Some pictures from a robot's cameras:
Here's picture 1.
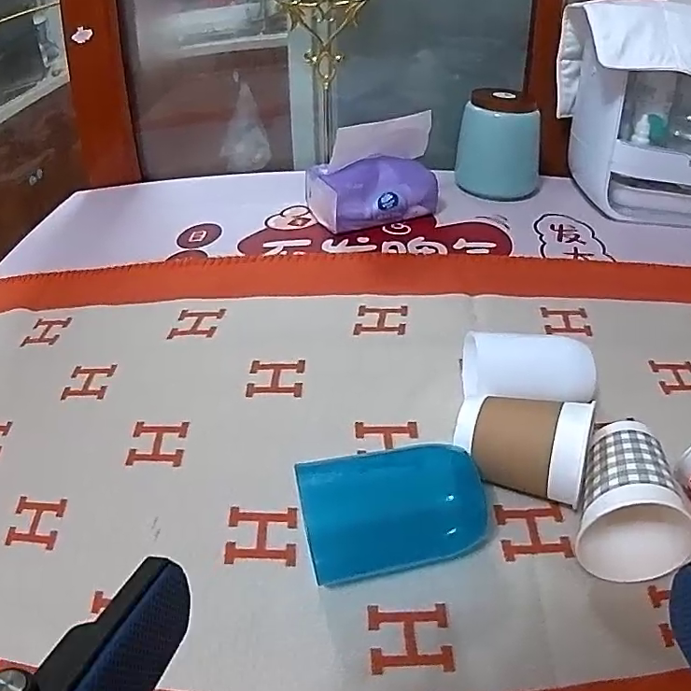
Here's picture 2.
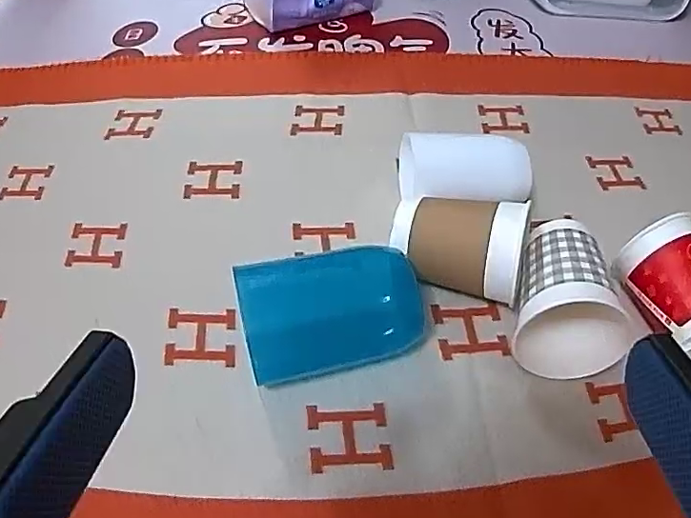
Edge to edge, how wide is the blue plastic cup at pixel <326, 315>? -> Around 7.0 cm
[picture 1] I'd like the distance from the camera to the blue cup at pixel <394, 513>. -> Around 30.8 cm
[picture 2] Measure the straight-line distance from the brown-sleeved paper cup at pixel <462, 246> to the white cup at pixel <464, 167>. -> Around 7.5 cm
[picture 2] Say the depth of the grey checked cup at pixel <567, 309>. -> Around 30.8 cm
